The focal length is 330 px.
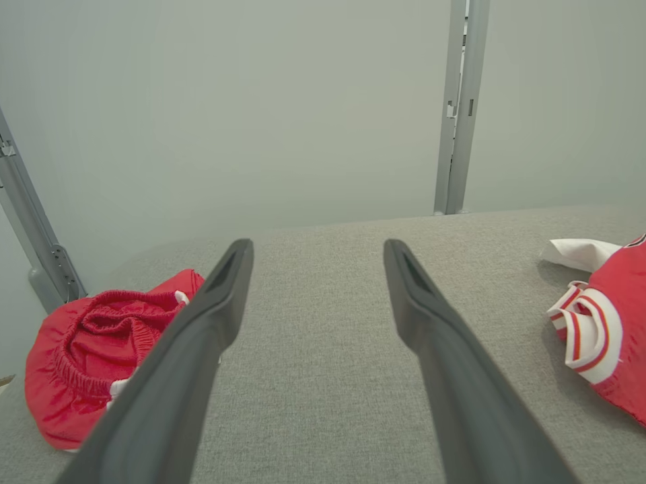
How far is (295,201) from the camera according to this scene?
2.579ft

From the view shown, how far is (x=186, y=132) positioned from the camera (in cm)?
69.5

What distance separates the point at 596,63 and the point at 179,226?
3.254 feet

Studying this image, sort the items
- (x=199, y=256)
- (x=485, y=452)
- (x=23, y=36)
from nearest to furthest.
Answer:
(x=485, y=452) → (x=199, y=256) → (x=23, y=36)

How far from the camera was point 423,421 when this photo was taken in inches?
9.02

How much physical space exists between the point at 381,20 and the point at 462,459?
743 mm

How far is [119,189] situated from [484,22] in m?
0.862

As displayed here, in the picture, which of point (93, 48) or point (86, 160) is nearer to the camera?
point (93, 48)

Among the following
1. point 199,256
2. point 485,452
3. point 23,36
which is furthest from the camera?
point 23,36

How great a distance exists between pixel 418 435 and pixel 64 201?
2.919 ft

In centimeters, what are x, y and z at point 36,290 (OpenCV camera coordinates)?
(-62.2, 10.6, 66.6)

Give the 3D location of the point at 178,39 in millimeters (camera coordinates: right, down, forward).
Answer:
(-284, -400, 612)

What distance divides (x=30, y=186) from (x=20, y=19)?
35.2 centimetres

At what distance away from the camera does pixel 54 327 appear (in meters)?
0.266

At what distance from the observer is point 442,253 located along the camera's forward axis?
1.318 feet

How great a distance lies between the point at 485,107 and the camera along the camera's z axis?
717 mm

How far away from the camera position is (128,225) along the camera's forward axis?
78.5 cm

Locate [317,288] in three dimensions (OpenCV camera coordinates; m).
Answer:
(-0.006, 0.050, 0.355)

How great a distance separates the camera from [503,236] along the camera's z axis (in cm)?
43.6

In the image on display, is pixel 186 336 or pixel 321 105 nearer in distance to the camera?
pixel 186 336

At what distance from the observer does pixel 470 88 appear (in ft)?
2.287

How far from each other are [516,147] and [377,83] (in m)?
0.354

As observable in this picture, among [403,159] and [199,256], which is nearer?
[199,256]
